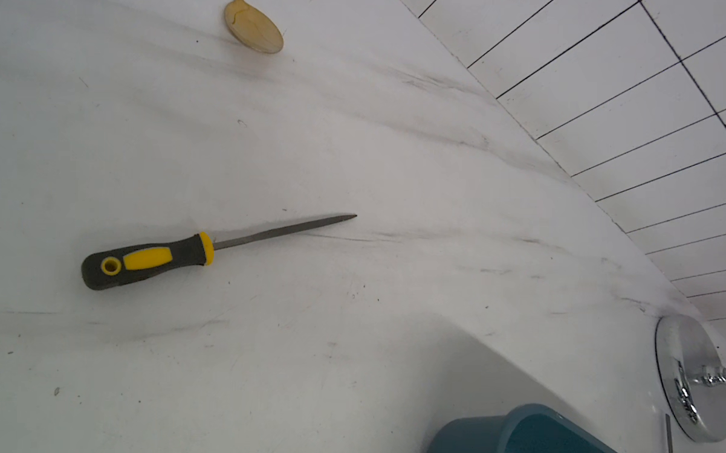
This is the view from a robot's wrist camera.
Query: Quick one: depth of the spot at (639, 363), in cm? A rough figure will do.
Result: 53
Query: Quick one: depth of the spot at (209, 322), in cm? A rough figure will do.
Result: 20
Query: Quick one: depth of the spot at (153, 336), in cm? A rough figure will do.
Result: 18
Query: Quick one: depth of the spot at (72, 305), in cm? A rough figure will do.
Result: 16
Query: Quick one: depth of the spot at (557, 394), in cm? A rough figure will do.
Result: 40
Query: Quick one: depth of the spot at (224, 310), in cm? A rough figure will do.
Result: 21
